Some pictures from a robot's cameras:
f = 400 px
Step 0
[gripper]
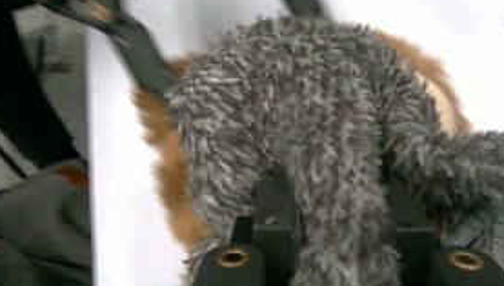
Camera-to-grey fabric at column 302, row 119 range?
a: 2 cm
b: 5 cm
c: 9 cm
c
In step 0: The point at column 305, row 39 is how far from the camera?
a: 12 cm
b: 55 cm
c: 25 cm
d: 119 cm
a
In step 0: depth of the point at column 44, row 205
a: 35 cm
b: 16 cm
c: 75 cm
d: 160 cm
a
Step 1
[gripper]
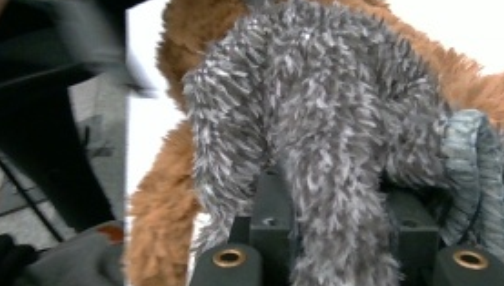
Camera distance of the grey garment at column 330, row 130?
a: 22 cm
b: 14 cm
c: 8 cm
c
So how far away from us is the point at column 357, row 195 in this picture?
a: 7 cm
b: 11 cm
a
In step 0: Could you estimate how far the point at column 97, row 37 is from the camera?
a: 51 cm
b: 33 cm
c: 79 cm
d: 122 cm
b
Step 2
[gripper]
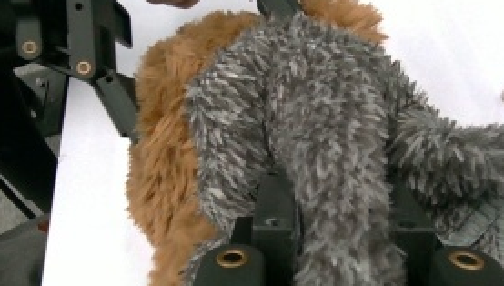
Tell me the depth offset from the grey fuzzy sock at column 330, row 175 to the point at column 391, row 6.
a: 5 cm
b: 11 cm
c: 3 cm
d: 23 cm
d
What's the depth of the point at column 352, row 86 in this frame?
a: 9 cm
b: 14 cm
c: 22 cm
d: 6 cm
a
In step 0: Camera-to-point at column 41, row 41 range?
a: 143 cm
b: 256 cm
a
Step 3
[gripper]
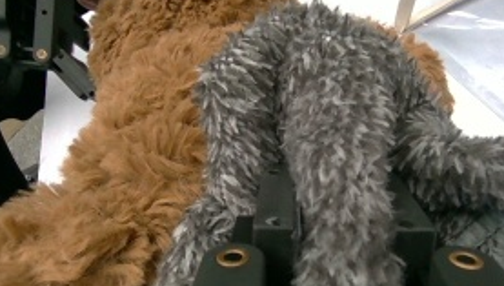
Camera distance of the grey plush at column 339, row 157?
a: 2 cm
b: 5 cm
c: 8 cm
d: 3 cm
c
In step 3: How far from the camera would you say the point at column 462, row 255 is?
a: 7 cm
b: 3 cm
a
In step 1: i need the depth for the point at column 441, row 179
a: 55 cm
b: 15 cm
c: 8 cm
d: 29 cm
c
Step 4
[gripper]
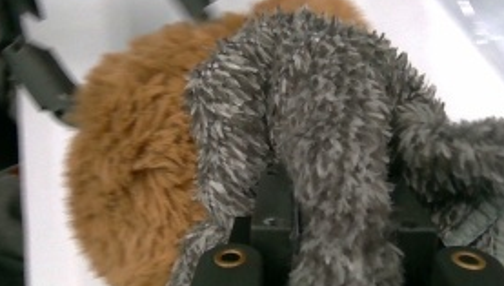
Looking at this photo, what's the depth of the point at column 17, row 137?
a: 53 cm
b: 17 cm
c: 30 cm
a
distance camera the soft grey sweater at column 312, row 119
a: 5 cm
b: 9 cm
b
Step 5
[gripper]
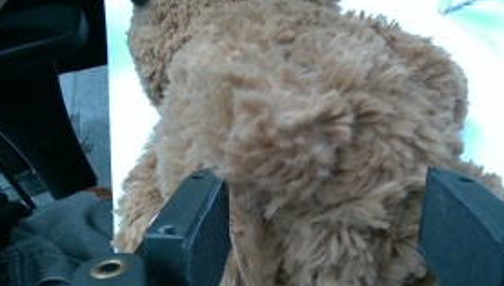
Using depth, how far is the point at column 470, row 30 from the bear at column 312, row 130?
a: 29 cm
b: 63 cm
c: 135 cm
a
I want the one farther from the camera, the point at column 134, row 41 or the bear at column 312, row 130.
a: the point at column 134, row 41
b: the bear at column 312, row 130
a
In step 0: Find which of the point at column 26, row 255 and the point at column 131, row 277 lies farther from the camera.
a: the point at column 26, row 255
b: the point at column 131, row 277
a
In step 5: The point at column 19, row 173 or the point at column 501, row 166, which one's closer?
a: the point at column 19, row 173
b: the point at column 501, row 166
b
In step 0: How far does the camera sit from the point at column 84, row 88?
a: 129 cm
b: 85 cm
a
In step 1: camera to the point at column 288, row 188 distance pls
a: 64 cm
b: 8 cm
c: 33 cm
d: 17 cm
b
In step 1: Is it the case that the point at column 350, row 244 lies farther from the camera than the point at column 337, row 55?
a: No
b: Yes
a
